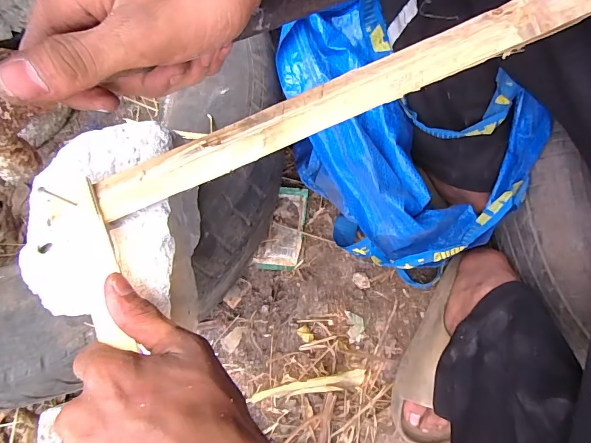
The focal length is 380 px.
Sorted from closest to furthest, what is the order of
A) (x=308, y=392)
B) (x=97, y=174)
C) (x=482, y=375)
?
(x=97, y=174), (x=482, y=375), (x=308, y=392)

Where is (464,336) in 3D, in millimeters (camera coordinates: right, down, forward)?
(193, 132, 432)

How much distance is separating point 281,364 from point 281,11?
435mm

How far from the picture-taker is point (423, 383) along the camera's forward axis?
1.516ft

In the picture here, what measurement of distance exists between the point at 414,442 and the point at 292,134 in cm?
43.8

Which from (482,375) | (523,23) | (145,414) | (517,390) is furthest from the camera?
(482,375)

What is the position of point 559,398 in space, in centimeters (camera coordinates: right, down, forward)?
(22.6, 15.2, 32.3)

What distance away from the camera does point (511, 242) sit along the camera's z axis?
19.17 inches

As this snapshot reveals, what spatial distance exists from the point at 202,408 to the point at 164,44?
0.173m

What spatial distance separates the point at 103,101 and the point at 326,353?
1.414 ft

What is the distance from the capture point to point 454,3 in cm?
35.1

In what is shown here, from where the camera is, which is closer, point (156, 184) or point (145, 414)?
point (145, 414)

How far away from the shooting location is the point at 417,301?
539 mm

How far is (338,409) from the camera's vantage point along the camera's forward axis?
513mm

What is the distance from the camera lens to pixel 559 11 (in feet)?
0.778

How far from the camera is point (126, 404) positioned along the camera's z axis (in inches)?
6.98

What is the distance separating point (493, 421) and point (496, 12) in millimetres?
354

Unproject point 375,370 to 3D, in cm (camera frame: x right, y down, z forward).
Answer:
(11.0, 20.5, 51.8)

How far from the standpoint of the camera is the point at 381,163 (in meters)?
0.408

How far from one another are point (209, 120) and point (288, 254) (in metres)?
0.242

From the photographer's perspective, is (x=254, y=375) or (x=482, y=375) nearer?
(x=482, y=375)

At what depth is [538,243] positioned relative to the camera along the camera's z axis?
17.19 inches

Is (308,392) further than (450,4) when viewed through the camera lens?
Yes
